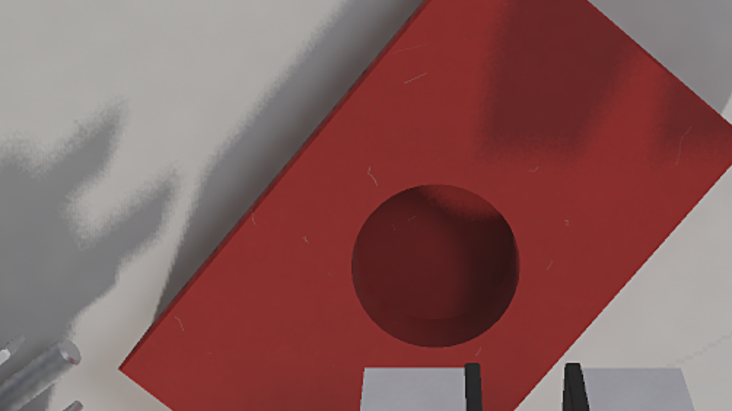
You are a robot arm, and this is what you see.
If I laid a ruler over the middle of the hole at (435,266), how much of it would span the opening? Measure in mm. 24
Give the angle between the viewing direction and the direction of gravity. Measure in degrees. 14
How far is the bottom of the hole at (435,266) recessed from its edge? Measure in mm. 12
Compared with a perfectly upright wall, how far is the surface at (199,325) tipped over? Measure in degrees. 90
